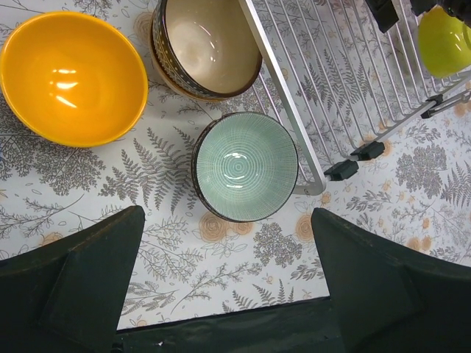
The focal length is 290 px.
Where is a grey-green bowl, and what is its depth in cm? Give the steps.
Location: (244, 165)
Opposite edges: (244, 112), (244, 221)
Size in the image = 221 - 112 = 109 px
Real size ≈ 11.1 cm
Distance = focal length * real size / size in the image = 290 * 11.1 / 109 = 29.5 cm
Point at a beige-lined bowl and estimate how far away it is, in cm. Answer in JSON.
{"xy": [207, 44], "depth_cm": 30.3}
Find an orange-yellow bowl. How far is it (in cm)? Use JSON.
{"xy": [72, 77], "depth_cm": 26.4}
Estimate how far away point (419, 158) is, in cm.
52.8
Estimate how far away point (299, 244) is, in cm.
41.7
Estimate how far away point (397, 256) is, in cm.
8.3
